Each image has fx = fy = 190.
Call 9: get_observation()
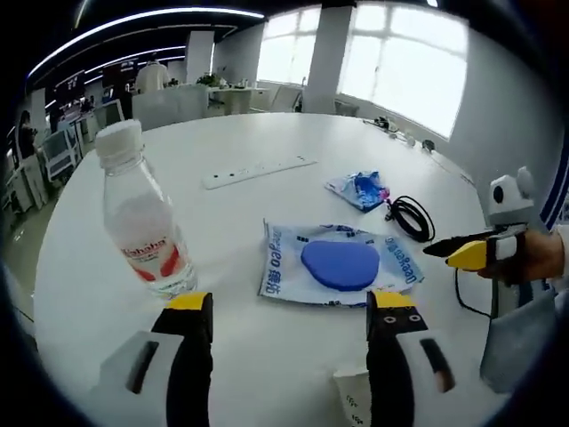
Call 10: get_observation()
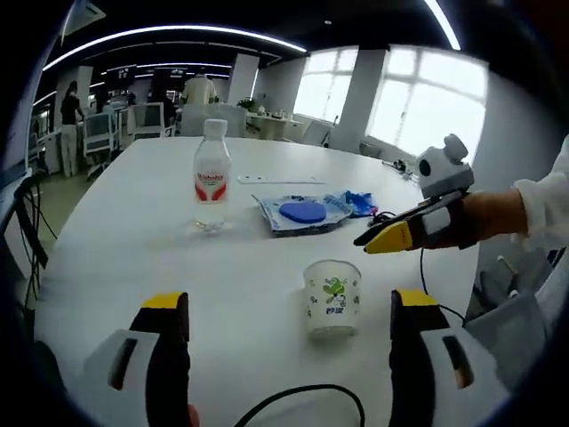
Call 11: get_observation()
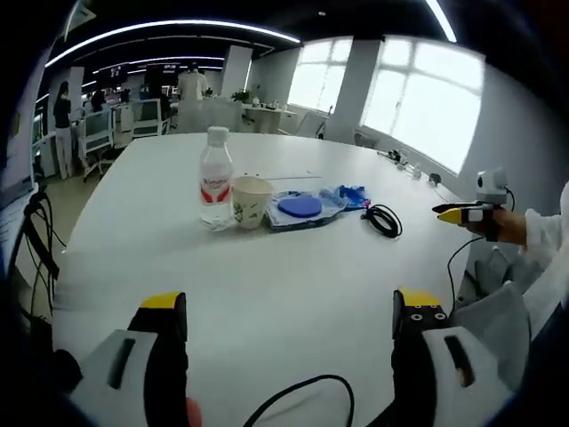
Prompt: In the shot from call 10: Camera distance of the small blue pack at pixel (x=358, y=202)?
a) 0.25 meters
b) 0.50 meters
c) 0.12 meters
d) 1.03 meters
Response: b

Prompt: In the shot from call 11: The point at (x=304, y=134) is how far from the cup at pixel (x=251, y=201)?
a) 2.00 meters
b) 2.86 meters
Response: a

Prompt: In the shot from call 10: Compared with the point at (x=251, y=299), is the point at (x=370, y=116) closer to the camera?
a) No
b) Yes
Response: a

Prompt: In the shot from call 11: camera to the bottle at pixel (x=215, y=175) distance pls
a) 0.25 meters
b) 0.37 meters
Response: a

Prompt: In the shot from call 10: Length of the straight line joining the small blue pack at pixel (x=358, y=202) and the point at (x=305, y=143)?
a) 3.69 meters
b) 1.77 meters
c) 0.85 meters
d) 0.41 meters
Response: b

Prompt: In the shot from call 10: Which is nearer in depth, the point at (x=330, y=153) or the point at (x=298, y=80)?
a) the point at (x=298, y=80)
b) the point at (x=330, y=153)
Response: b

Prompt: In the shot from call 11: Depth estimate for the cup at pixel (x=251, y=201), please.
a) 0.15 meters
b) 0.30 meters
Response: b

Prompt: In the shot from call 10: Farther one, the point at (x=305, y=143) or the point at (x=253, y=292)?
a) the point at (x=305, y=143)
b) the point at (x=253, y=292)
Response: a

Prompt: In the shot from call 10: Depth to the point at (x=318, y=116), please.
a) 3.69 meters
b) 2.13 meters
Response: a

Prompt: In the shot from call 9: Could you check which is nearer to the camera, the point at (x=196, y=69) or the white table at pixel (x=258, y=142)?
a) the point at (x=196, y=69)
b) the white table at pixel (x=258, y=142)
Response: b

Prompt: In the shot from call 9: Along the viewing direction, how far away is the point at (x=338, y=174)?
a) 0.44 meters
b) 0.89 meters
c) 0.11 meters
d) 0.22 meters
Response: a

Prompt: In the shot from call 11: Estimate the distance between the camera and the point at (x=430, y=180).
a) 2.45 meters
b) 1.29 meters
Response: b

